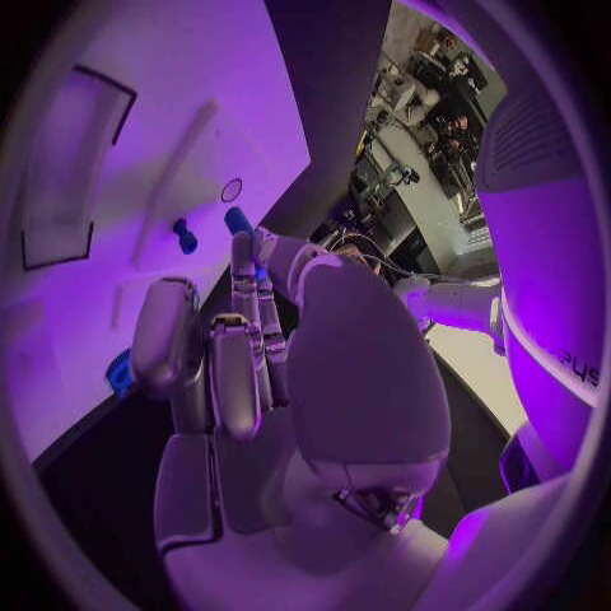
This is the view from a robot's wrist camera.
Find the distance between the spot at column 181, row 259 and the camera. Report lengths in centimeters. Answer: 14.1 cm.
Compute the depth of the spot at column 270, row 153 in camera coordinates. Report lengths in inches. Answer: 5.3 in.
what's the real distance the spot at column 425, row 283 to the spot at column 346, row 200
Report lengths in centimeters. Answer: 34.2 cm.
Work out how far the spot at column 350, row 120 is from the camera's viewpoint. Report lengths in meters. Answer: 0.180 m.
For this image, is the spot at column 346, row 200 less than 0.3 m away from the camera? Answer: No.
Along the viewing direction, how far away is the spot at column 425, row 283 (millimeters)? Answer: 390 mm.
